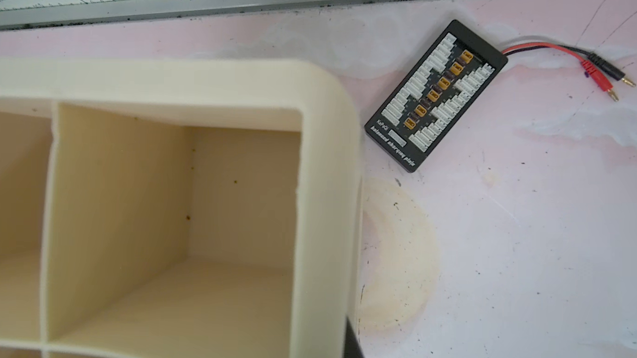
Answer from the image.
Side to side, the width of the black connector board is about 2.6 in.
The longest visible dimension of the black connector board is 5.6 in.
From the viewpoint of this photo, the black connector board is 12.4 in away.
